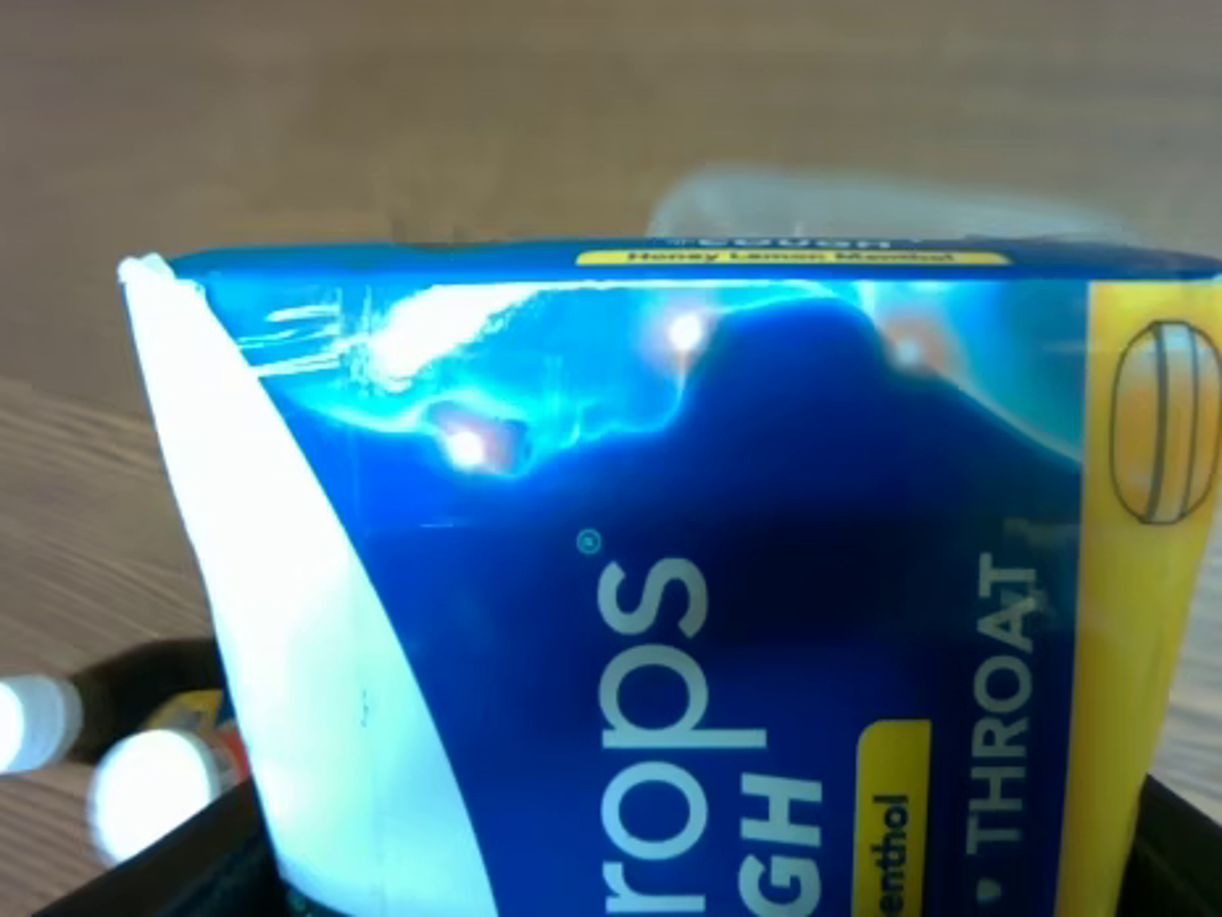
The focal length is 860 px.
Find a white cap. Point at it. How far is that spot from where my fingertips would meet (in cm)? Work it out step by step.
Where the fingertips would meet: pixel (696, 753), depth ≈ 9.5 cm
White cap: pixel (11, 718), depth ≈ 28.3 cm
Ahead = object depth - fingertip depth = 28.3 - 9.5 = 18.8 cm
Right of the fingertips ≈ -23.0 cm
Down from the fingertips ≈ 5.8 cm
Straight-line distance = sqrt(ahead^2 + right^2 + down^2) = sqrt(18.8^2 + (-23.0)^2 + 5.8^2) = 30.3 cm
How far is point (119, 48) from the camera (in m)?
0.500
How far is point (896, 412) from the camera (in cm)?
5.6
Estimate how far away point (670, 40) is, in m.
0.389
